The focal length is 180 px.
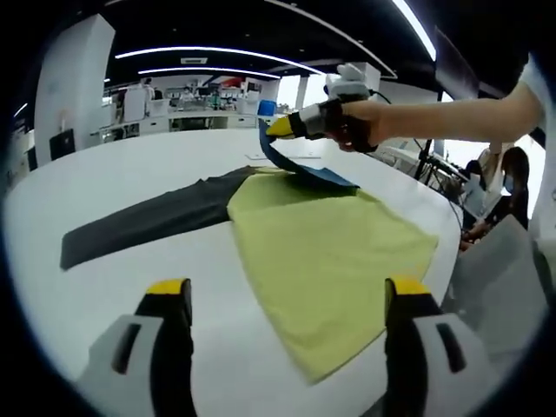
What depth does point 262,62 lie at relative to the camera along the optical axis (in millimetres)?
5197

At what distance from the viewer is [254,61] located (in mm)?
5059

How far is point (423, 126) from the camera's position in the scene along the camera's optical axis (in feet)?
0.679

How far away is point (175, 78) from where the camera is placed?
4.565 meters

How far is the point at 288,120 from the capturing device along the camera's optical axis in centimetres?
28.2

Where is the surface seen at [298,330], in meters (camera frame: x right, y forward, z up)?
(0.011, 0.140, -0.118)

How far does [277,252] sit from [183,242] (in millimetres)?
126

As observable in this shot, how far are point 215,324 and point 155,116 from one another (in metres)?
2.495

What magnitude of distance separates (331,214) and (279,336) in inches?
9.31

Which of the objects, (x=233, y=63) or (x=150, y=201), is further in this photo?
(x=233, y=63)

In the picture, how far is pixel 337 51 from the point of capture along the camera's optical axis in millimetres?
3389

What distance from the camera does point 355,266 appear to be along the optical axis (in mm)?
223

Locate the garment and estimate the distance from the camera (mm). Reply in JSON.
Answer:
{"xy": [325, 251], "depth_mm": 241}

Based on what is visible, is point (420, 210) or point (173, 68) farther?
point (173, 68)

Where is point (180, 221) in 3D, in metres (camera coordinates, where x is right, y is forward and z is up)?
(-0.158, 0.240, -0.027)

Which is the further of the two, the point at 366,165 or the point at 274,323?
the point at 366,165

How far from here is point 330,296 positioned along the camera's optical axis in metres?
0.178

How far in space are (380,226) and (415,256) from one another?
0.095 m

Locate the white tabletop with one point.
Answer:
(113, 174)
